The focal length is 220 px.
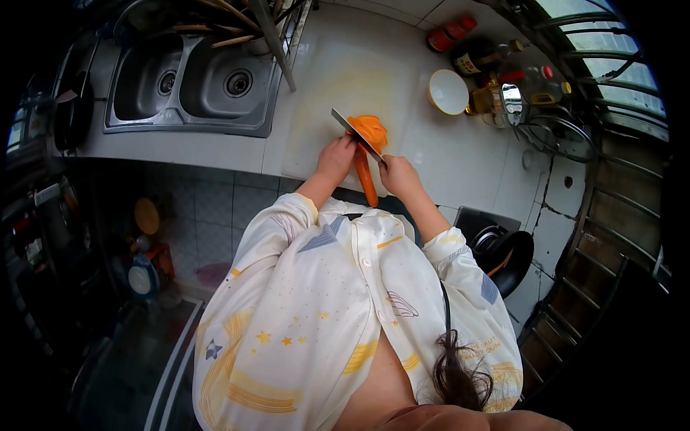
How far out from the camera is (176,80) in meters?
0.43

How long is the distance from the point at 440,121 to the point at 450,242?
1.294ft

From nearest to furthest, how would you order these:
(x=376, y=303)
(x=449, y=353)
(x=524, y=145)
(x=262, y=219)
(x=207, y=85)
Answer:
(x=449, y=353) < (x=376, y=303) < (x=262, y=219) < (x=207, y=85) < (x=524, y=145)

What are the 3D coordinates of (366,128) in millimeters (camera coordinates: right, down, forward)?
(62, -209, 513)

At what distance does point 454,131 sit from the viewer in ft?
1.91

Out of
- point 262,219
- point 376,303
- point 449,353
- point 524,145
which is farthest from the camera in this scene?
point 524,145

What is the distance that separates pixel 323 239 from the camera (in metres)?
0.29

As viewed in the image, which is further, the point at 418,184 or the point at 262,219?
the point at 418,184

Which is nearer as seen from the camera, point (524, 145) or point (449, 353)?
point (449, 353)

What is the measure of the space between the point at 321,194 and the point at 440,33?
0.56 metres

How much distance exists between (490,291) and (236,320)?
14.51 inches

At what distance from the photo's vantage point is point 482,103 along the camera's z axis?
19.28 inches

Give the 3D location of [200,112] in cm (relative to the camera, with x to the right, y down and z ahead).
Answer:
(-47.1, -34.0, 57.0)

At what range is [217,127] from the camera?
494 millimetres

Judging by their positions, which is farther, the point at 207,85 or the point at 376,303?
the point at 207,85

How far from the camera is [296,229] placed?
349 millimetres

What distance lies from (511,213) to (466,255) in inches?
22.70

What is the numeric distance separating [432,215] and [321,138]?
0.32m

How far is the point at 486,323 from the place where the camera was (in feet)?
0.70

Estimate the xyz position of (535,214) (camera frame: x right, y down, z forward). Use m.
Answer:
(0.849, 0.003, 0.686)

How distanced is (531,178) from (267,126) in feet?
3.28

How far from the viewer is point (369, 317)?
0.23 m

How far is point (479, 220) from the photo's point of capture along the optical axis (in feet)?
2.32
